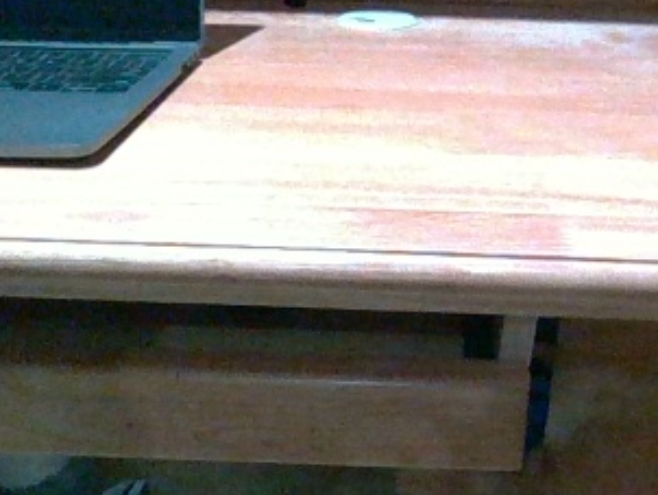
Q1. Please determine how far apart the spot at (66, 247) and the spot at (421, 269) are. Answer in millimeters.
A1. ~131 mm

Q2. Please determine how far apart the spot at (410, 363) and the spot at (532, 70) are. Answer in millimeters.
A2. ~289 mm

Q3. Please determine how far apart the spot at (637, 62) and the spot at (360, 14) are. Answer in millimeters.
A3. ~218 mm

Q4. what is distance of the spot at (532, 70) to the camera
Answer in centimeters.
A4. It's 56.0 cm away.

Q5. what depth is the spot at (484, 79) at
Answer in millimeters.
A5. I'd estimate 544 mm.

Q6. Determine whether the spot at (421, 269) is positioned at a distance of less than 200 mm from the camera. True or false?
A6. false

